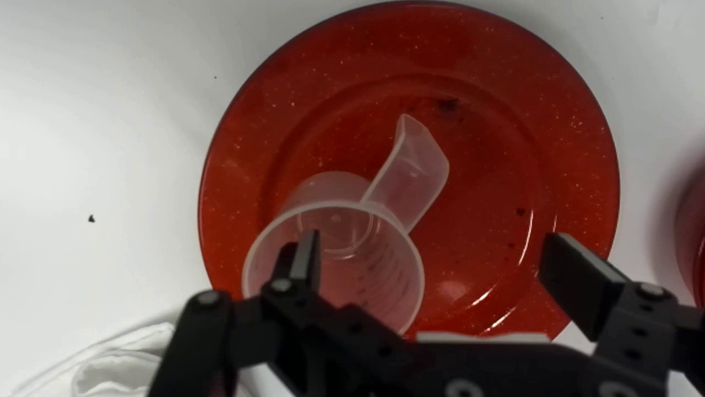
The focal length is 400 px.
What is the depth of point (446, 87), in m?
0.23
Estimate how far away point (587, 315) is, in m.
0.13
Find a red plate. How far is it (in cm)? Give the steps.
Position in the image: (434, 61)
Endpoints: (219, 125), (617, 205)
Size in the image = sqrt((617 - 219)^2 + (205 - 125)^2) = 406 px
True size ≈ 23.8 cm
Depth = focal length * true size / size in the image = 400 * 23.8 / 406 = 23.4 cm
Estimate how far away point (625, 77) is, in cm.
25.2
